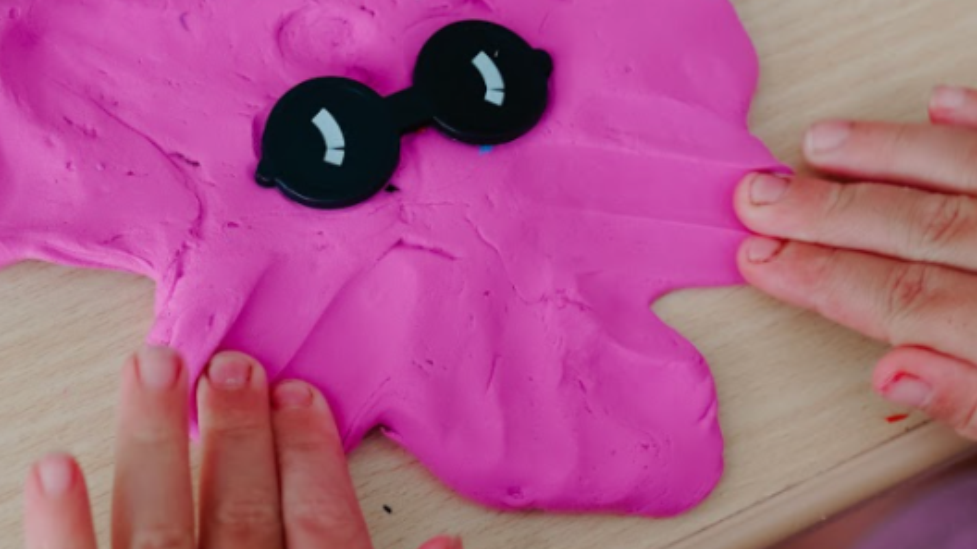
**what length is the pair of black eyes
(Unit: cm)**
4.7 centimeters

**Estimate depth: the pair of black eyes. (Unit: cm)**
36.7 centimeters

